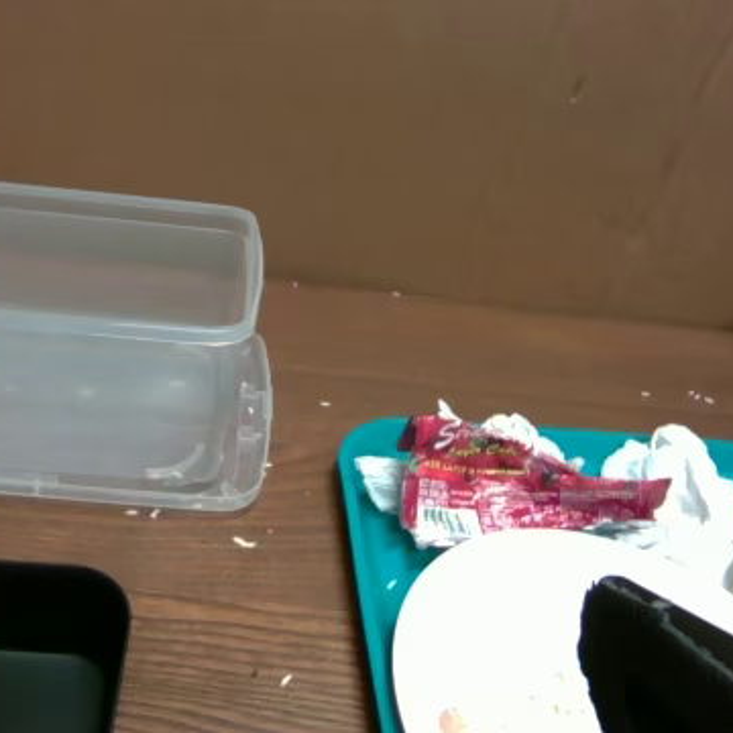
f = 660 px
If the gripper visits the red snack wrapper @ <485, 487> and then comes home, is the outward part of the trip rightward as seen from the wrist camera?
yes
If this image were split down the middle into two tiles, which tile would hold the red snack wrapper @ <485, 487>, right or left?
right
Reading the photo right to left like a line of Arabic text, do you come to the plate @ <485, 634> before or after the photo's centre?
before
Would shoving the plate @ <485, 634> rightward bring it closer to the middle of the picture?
no
